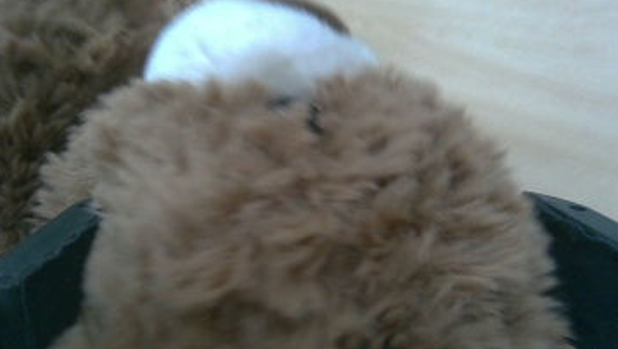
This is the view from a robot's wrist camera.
What distance is the point at (511, 114) from the camera at?
(1) 9.0 centimetres (2) 35.2 centimetres (3) 17.8 centimetres
3
depth from camera for the point at (397, 156)
(1) 12.7 centimetres (2) 6.9 centimetres
2
What is the direct line distance between the point at (511, 114) and the point at (407, 28)?
(1) 9.5 centimetres (2) 18.0 centimetres (3) 5.0 centimetres (4) 34.0 centimetres
1
depth of the point at (561, 132)
(1) 33.7 centimetres (2) 16.5 centimetres
2
Which one is closer to the lens, the point at (184, 301) or the point at (407, 28), in this image?
(1) the point at (407, 28) (2) the point at (184, 301)
2
What's the z-distance of the point at (329, 4) from the camera?
(1) 8.9 centimetres (2) 16.0 centimetres (3) 51.5 centimetres (4) 28.7 centimetres
4
What depth does the camera see the point at (442, 69) at?
(1) 30.3 centimetres (2) 14.4 centimetres (3) 20.9 centimetres (4) 9.9 centimetres
3
